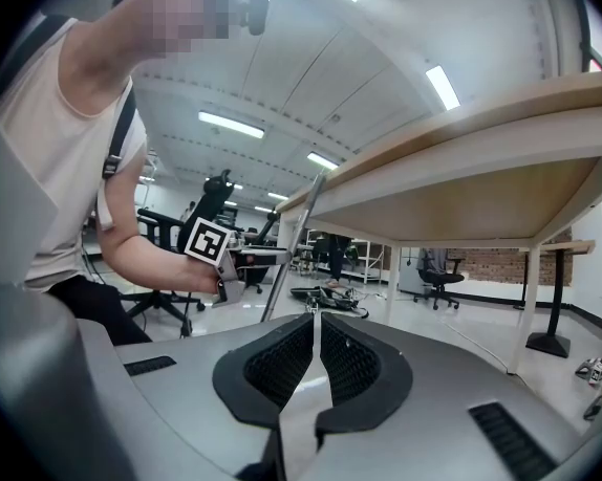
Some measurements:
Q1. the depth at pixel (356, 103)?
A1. About 73.1 inches

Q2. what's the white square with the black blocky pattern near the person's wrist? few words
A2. a fiducial marker tag

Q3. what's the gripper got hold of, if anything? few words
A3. a flat, shiny metal utensil

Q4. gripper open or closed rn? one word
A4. Closed

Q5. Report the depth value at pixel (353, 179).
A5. About 12.1 inches

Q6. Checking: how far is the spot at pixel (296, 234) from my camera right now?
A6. About 13.7 inches

